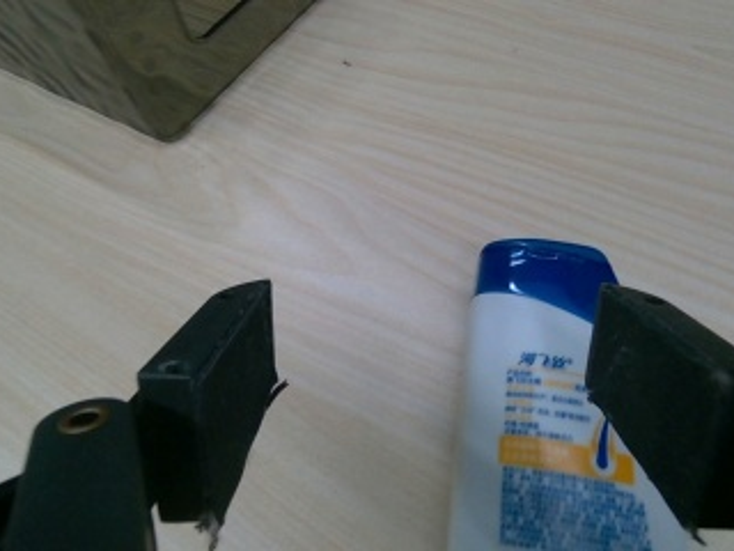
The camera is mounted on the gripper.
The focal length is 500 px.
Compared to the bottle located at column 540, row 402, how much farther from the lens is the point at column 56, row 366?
The point at column 56, row 366 is farther by 0.060 m.
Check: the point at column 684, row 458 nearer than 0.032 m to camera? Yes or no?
No
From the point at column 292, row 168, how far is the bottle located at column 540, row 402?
Somewhere around 0.150 m.
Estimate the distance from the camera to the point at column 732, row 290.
Approximately 0.178 m.
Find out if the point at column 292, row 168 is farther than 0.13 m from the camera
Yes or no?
Yes
